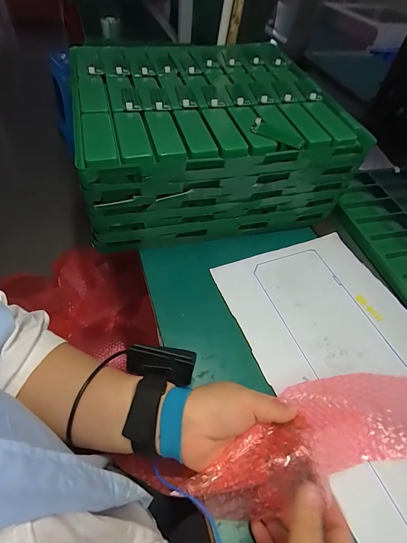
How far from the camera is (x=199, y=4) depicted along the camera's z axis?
0.920 metres

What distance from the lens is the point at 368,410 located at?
32.1 centimetres

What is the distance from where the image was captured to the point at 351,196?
564 mm

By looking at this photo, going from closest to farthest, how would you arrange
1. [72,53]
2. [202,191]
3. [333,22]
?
[202,191], [72,53], [333,22]

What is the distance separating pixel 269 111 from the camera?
46.0cm

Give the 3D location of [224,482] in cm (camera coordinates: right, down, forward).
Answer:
(1.8, 17.9, 25.3)

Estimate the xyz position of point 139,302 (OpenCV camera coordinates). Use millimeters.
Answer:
(-221, 108, 1027)

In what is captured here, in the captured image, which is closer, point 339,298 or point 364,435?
point 364,435

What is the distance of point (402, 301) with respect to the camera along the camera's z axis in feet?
1.446

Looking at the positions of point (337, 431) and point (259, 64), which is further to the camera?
point (259, 64)

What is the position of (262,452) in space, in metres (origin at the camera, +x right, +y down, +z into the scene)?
(0.052, 0.160, 0.262)

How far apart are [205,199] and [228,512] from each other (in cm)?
35.0

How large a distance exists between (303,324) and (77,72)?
514 millimetres

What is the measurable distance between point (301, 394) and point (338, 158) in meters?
0.312

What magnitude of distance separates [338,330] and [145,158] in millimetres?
332

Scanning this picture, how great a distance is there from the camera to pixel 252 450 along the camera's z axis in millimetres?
272

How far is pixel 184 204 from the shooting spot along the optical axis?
411mm

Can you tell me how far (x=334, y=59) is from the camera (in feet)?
3.422

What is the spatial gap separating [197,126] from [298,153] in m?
0.164

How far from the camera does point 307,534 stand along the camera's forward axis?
208mm

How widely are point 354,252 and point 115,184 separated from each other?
0.384m

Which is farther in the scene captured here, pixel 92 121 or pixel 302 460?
pixel 92 121

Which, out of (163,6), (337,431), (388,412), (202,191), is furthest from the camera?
(163,6)
